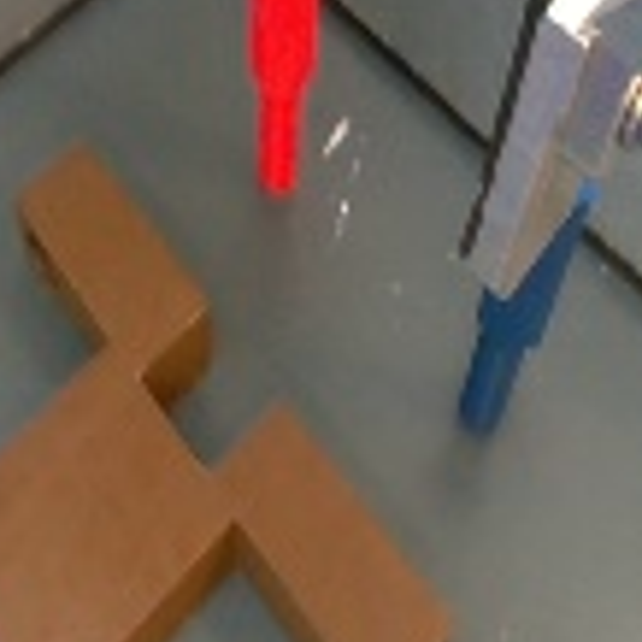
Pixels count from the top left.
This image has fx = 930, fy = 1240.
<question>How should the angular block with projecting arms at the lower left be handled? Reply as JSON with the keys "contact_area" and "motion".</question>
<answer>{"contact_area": "opposite flat sides of one arm", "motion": "slow and level"}</answer>
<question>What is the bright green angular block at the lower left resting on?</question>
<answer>The block is brown, not green; it rests on a grey surface.</answer>
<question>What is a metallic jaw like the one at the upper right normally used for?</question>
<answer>Gripping and holding objects</answer>
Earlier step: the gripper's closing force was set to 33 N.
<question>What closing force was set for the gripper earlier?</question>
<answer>33 N</answer>
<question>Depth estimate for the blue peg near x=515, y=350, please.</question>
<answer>The camera is 292 mm from the blue peg near x=515, y=350.</answer>
